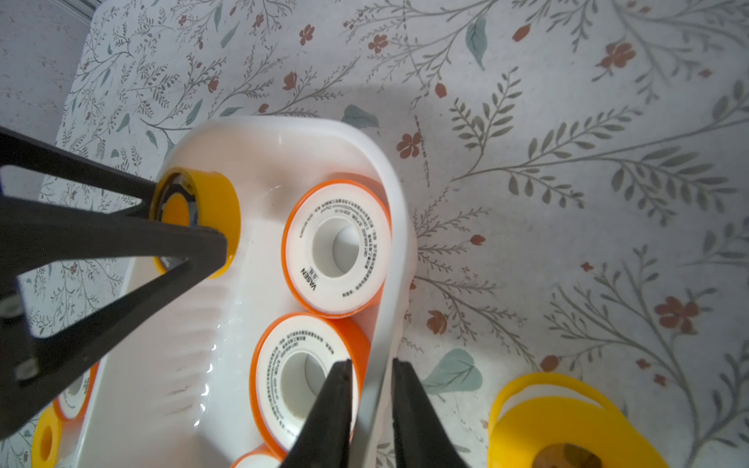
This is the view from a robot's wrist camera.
Would it be false to say the orange tape roll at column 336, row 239 is to the right of the yellow spool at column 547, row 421 from the camera's view?
yes
Of the gripper's left or right sides in the wrist camera view, which one lacks the yellow spool?
left
To touch the orange tape roll, would the camera have to travel farther than the yellow spool is from it?
yes
To blur out the part of the shallow white plastic tub at column 170, row 415 for privacy, which half of the image can stay sharp, right or left?
right
If the shallow white plastic tub at column 170, row 415 were dragged vertically to the bottom of the photo, would the bottom-left quarter contain it?
yes
If depth is the z coordinate along the optical axis, pointing away from the lens, is the depth of the yellow spool higher than that of the orange tape roll?
no
